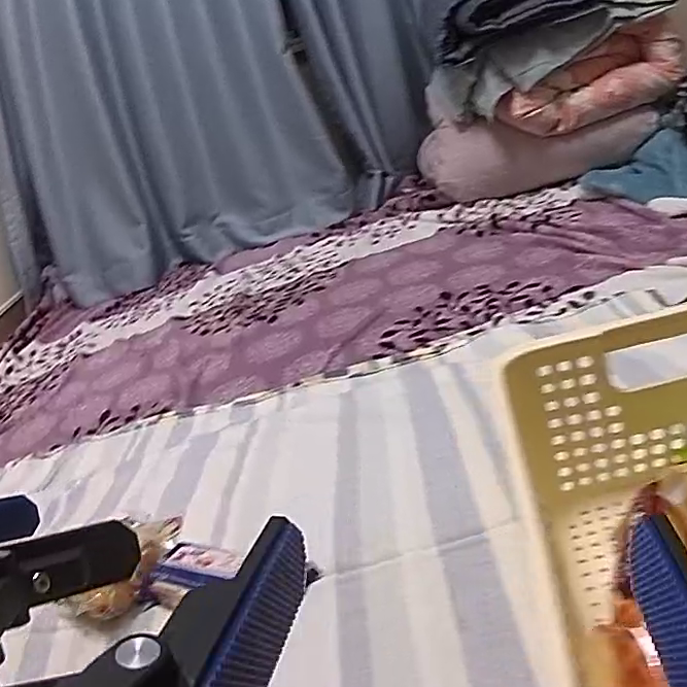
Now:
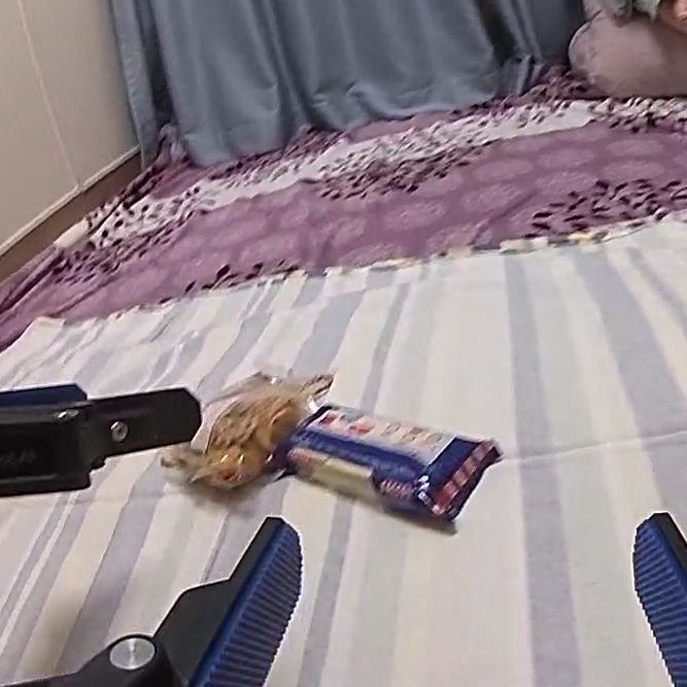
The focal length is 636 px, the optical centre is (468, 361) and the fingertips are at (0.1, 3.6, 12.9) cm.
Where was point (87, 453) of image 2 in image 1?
out of view
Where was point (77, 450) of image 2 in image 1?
out of view
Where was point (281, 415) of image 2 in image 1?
[144, 555]
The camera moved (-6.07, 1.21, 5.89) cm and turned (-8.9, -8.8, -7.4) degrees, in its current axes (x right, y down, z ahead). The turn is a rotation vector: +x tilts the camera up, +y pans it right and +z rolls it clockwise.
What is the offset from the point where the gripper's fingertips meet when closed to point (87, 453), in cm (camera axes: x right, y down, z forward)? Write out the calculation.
Match in image 1: out of view, so can't triangulate
Estimated depth ≈ 14.0 cm
Right of the camera ≈ -9.8 cm
Down from the camera ≈ 2.4 cm
From the fingertips = (right, down, depth) − fingertips = (-9.8, 2.4, 14.0) − (0.1, 3.6, 12.9) = (-9.9, -1.2, 1.1) cm
Is that point where the fingertips would close? no
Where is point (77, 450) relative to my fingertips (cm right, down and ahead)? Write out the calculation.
Match in image 1: out of view, so can't triangulate
Estimated depth ≈ 13.4 cm
Right of the camera ≈ -9.6 cm
Down from the camera ≈ 2.2 cm
From the fingertips = (right, down, depth) − fingertips = (-9.6, 2.2, 13.4) − (0.1, 3.6, 12.9) = (-9.7, -1.4, 0.5) cm
Is that point where the fingertips would close? no
